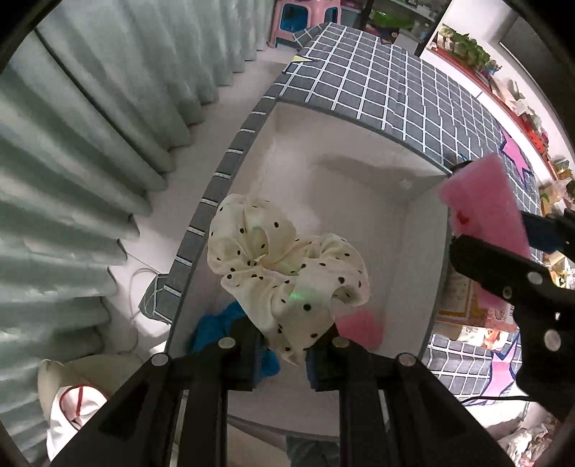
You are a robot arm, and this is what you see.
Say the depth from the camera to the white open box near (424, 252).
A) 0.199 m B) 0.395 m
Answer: A
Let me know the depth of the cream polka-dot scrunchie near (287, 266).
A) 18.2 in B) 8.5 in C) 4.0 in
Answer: C
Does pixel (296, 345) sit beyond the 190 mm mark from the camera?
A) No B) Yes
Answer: A
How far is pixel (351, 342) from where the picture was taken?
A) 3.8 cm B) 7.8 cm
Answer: B
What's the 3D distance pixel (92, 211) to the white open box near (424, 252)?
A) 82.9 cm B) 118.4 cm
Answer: A
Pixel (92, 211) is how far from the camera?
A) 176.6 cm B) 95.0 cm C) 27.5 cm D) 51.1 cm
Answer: D
